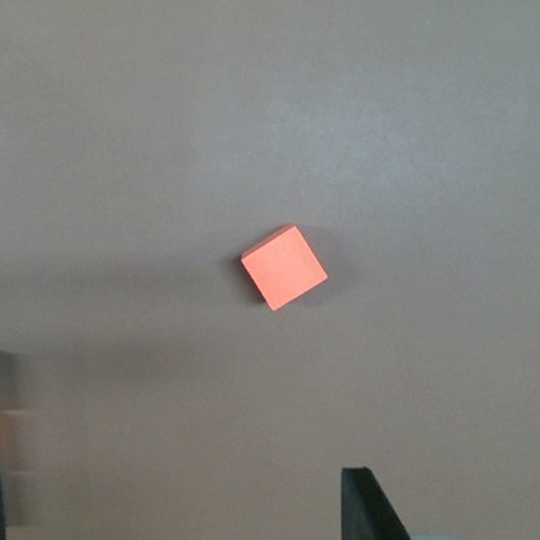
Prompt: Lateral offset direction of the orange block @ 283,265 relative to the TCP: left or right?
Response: right

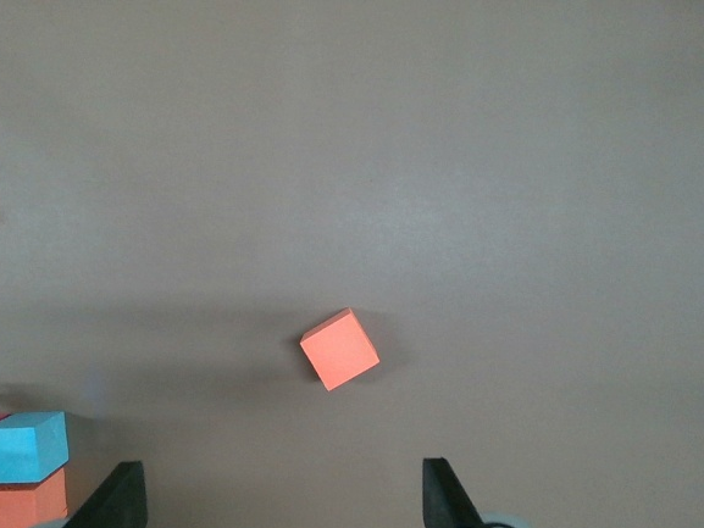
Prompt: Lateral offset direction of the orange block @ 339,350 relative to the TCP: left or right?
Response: right

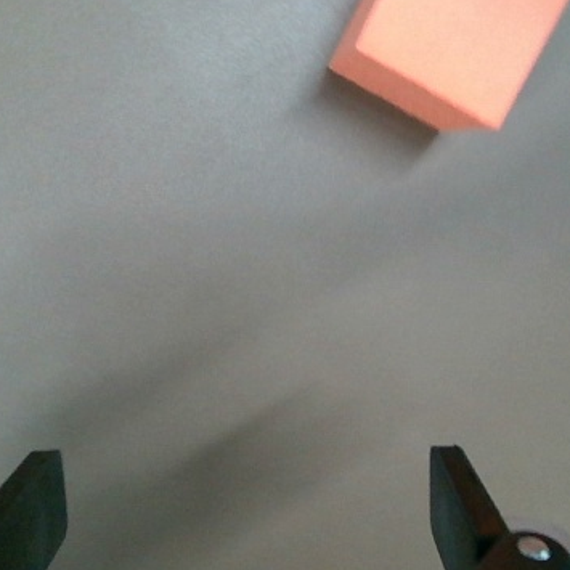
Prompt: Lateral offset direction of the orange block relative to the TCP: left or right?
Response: right

